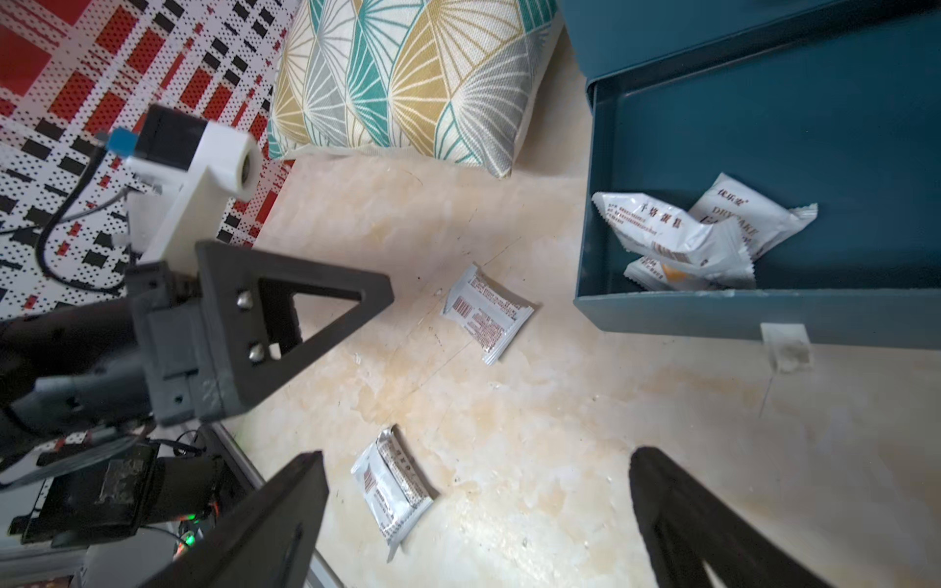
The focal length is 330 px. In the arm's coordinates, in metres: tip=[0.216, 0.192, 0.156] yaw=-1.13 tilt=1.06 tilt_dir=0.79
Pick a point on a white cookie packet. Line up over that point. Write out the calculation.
White cookie packet: pixel (658, 231)
Where the gripper would land: (596, 479)
Offset right in the image ≈ 0.067 m
Offset up in the image ≈ 0.114 m
Image right, in the arm's axes = (cos(yaw), sin(yaw)) = (cos(-1.13), sin(-1.13)) = (0.427, -0.904)
Image up, in the arm's axes = (-sin(yaw), cos(yaw)) = (0.904, 0.427)
Move = offset right · image right + offset up · image up = 0.067 · (0.427, -0.904) + 0.114 · (0.904, 0.427) = (0.132, -0.012) m
Goal = tip + move = (0.216, 0.192) + (0.132, -0.012) = (0.348, 0.180) m
Distance to move = √(0.132² + (-0.012)²) = 0.133 m
Lined up to begin with (within 0.02 m)? 0.133 ≥ 0.02, so no
